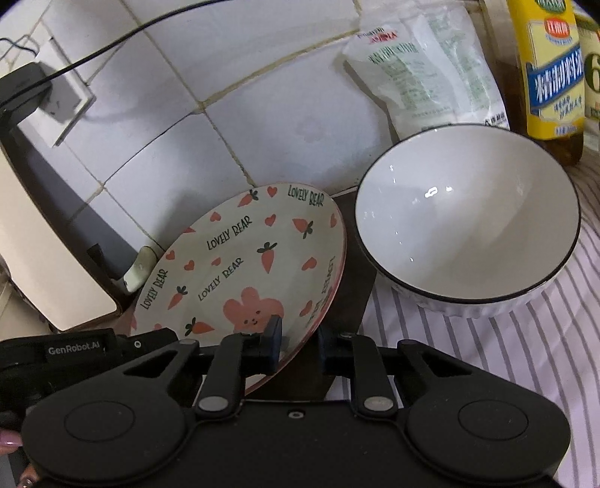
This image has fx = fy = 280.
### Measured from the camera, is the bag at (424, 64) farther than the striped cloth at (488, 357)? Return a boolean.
true

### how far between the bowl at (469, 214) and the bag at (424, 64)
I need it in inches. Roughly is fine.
4 inches

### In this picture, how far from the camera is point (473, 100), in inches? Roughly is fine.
6 inches

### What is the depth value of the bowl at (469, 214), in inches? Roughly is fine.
6 inches

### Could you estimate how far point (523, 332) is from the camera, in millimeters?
107 millimeters

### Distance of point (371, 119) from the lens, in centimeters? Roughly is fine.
21 centimeters

